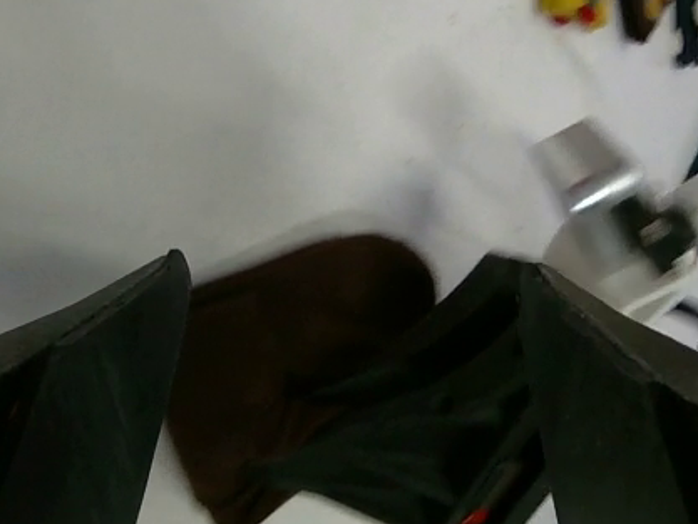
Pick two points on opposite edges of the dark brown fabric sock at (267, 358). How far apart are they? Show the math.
True span ≈ 11.2 cm
Endpoints: (184, 468), (360, 236)
Apparent span = √((360 - 184)² + (468 - 236)²) = 291 px
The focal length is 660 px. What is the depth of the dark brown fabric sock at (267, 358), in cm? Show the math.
Depth = focal length × true span / apparent span = 660 × 11.2 / 291 = 25.4 cm
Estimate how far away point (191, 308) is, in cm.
23.0
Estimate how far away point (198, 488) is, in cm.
23.4
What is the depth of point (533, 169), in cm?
41.0
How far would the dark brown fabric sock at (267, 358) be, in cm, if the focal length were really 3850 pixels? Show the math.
Depth = focal length × true span / apparent span = 3850 × 11.2 / 291 = 148.2 cm
